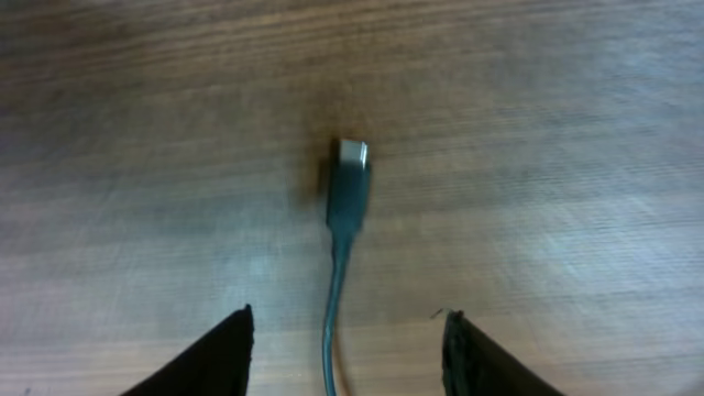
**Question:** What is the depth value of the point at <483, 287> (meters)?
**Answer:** 0.13

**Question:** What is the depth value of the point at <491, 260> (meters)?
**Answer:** 0.12

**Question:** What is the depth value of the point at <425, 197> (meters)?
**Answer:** 0.12

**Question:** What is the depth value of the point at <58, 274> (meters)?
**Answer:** 0.13

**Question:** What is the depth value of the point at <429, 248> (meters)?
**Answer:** 0.12

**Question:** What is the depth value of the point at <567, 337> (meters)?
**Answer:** 0.14

